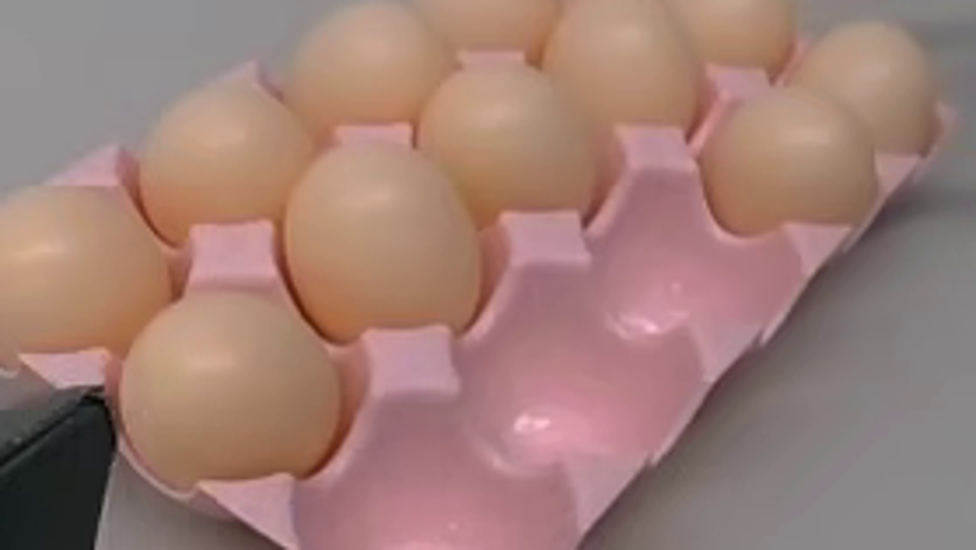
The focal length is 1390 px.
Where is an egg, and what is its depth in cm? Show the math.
Location: (225, 397)
Endpoints: (217, 294), (239, 478)
Size in pixels = √((239 − 217)² + (478 − 294)²) = 185 px
Real size ≈ 3.3 cm
Depth = focal length × real size / size in pixels = 1390 × 3.3 / 185 = 24.8 cm
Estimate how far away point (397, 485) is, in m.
0.25
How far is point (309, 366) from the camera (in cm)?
24.3
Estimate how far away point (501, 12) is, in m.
0.34
